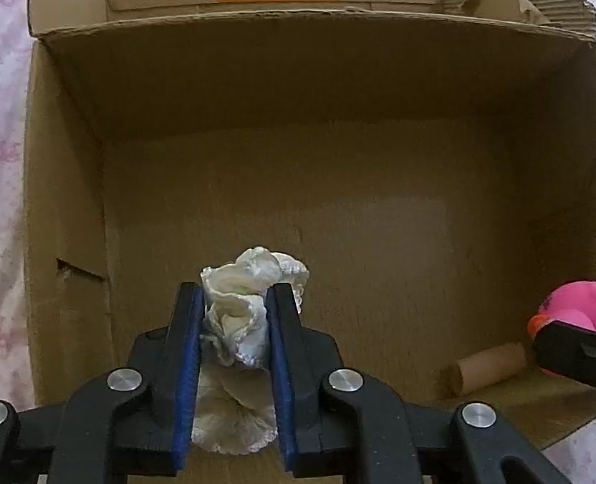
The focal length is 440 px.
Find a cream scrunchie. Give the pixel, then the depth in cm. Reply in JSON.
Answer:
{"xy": [242, 316], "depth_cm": 11.4}

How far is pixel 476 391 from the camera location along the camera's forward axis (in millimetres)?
237

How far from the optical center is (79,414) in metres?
0.07

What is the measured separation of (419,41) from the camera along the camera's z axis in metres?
0.18

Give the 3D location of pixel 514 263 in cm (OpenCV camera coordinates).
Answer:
(14.3, 1.8, 26.6)

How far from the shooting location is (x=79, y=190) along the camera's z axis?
0.582 feet

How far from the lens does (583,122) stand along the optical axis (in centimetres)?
21.4

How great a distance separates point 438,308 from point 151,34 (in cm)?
20.8

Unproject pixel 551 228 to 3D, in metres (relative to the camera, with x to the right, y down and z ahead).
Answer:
(0.168, -0.003, 0.257)

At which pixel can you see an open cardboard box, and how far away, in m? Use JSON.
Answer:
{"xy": [314, 94], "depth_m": 0.216}

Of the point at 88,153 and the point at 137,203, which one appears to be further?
the point at 137,203

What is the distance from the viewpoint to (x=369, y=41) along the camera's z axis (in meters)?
0.17

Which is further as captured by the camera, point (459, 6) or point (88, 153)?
point (459, 6)

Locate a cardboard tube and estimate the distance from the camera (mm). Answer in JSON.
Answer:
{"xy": [486, 366], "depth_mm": 239}

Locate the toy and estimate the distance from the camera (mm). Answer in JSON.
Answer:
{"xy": [589, 308], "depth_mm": 158}

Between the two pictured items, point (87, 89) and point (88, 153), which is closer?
point (87, 89)

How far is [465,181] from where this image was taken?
0.27 m

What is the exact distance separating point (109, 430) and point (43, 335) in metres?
0.08

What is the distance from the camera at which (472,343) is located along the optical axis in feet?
0.82

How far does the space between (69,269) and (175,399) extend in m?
0.10

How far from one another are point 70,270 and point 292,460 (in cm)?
12.7
